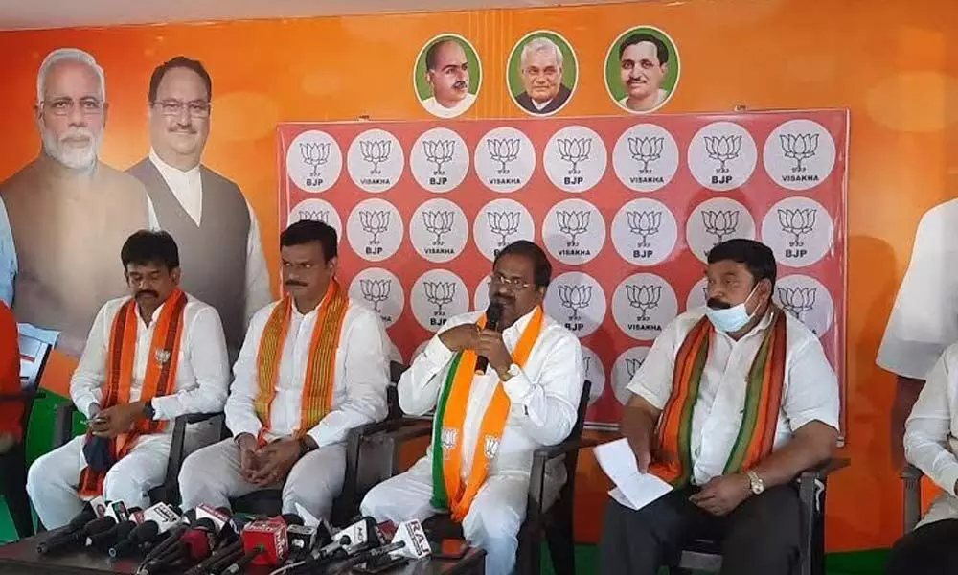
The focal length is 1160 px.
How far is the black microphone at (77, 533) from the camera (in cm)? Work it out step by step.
Edge pixels: (42, 554), (111, 517)
Physical span across the view ≈ 23.9 cm
Span in the image = √((111 - 42)² + (554 - 517)²) = 78 px
Distance from the camera = focal length × physical span / span in the image = 1160 × 23.9 / 78 = 355.4 cm
